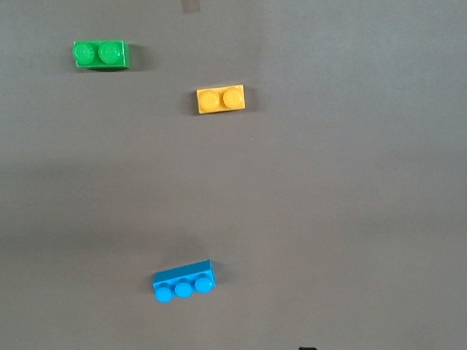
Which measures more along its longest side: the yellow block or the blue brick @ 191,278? blue brick
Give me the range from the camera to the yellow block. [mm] 493
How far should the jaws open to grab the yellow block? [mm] 32
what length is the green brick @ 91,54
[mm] 69
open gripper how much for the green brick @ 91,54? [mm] 31
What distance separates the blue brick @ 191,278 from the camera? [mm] 576
